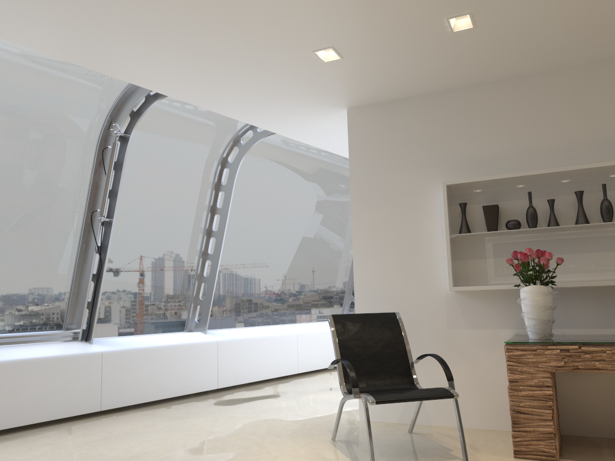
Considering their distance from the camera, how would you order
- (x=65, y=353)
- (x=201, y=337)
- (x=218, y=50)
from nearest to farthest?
(x=218, y=50) < (x=65, y=353) < (x=201, y=337)

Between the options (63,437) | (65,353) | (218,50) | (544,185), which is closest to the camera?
(218,50)

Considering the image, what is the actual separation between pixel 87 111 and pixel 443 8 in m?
3.55

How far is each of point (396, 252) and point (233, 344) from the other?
9.50ft

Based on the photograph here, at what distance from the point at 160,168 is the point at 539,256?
4141 millimetres

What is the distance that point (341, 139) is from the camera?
6114 mm

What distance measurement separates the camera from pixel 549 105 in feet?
14.3

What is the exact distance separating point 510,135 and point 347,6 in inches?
75.8

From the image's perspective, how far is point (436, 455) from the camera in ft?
11.8

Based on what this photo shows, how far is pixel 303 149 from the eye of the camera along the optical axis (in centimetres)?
743

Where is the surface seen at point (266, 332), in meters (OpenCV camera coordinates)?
(-0.56, 1.41, 7.40)

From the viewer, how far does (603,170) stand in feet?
13.1

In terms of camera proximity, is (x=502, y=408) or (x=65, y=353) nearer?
(x=502, y=408)

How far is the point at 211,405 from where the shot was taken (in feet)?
18.6

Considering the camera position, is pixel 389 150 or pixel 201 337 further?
pixel 201 337

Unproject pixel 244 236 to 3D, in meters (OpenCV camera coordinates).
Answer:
(-0.86, 0.09, 7.32)

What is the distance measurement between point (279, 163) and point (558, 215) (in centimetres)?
415

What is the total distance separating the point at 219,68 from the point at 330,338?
520 centimetres

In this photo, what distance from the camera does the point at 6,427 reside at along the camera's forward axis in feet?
15.0

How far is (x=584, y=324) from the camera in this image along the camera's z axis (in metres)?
4.08

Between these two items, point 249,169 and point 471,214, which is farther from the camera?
point 249,169

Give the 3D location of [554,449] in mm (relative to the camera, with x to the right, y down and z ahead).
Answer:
(1573, 1401, 3398)

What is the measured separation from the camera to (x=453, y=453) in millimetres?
3654
